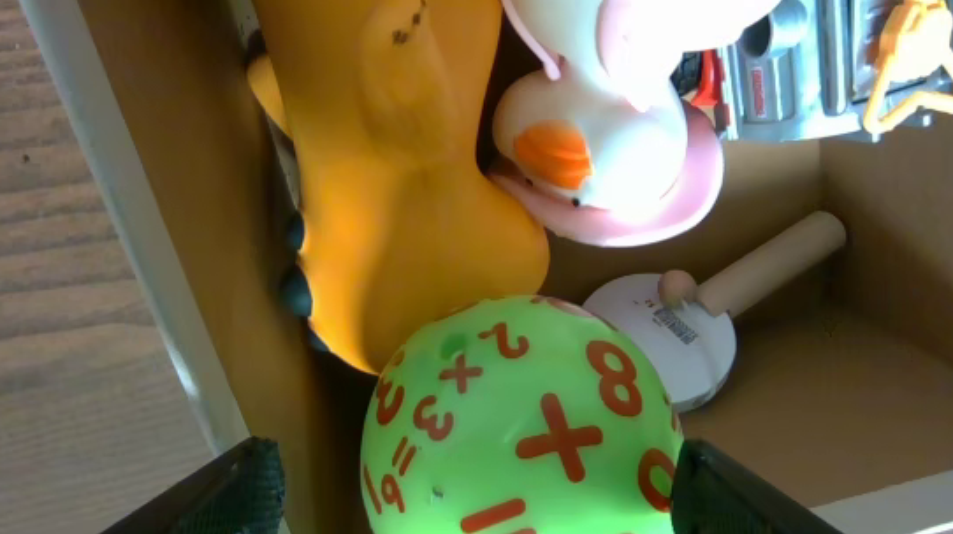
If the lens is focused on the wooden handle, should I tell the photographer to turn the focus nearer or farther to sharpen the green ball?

nearer

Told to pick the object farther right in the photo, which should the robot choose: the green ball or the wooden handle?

the wooden handle

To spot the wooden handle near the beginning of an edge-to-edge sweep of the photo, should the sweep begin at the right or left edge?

right

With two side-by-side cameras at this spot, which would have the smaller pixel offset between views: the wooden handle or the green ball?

the wooden handle

